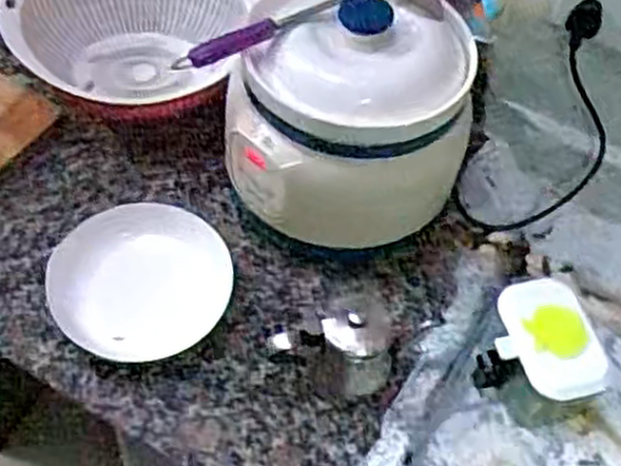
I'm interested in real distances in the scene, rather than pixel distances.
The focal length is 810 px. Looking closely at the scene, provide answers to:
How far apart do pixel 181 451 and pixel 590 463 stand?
0.372 metres

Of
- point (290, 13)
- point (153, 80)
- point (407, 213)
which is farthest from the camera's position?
point (153, 80)

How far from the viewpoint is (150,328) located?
2.479 ft

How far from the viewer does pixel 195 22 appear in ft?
3.042

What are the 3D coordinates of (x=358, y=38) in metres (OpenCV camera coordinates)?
(0.042, -0.168, 0.697)

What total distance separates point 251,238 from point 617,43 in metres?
0.394

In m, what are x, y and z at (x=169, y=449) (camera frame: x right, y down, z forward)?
(-0.124, 0.190, 0.713)

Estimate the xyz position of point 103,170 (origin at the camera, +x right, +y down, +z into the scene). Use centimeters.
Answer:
(-22.3, -6.8, 86.7)

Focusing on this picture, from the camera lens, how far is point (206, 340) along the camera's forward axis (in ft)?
2.485

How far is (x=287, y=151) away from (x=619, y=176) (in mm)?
363

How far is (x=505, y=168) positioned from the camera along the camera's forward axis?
90.1cm

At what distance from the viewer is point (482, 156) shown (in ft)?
2.979

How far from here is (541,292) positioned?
0.741 metres

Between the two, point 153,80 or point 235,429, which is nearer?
point 235,429

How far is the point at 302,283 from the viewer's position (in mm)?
801

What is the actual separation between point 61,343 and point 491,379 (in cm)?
40.5

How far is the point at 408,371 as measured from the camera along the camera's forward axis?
76.0 centimetres

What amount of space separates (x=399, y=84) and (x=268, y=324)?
25.8 cm

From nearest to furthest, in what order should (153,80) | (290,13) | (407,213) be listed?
(290,13)
(407,213)
(153,80)

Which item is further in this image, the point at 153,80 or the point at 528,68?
the point at 153,80

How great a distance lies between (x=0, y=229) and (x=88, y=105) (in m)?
0.163

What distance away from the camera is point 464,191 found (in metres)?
0.897

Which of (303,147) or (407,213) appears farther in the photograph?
(407,213)
